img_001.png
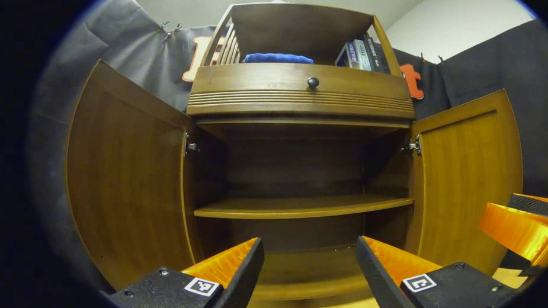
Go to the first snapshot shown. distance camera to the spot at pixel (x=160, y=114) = 10.5 in
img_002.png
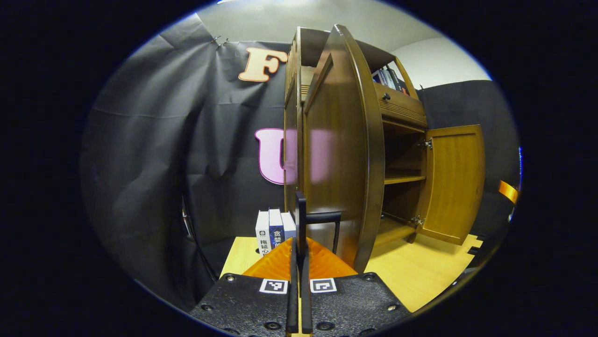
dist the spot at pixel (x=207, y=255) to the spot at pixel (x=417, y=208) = 38.1 in
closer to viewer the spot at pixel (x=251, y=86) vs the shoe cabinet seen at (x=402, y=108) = the shoe cabinet seen at (x=402, y=108)
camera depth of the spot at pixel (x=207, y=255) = 18.8 in
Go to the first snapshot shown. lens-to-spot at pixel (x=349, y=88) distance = 14.5 in
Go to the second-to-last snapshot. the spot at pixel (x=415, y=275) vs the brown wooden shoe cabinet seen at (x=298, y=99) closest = the spot at pixel (x=415, y=275)
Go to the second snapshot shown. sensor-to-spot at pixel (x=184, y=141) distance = 16.0 in
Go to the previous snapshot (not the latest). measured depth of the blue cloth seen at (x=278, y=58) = 16.1 in
